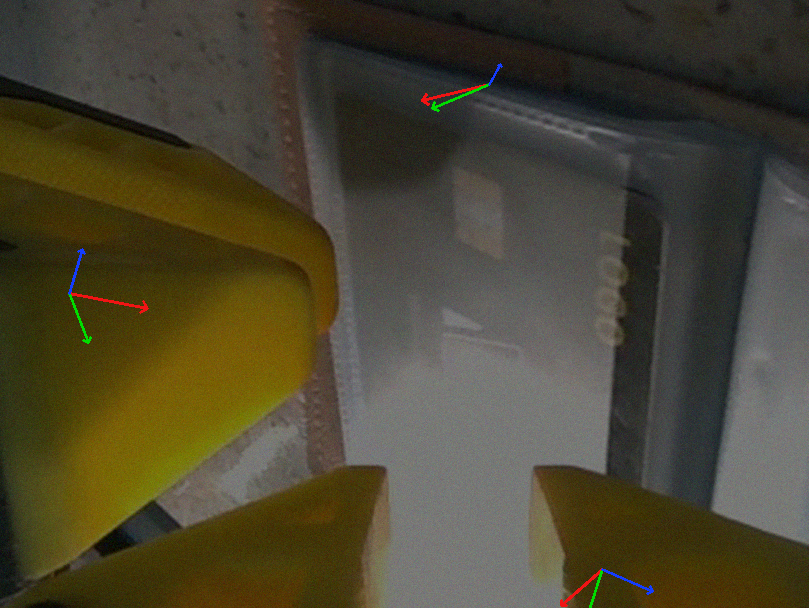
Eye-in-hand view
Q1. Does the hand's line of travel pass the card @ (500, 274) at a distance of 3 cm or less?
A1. Yep.

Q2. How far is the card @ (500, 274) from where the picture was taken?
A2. Roughly 11.4 cm.

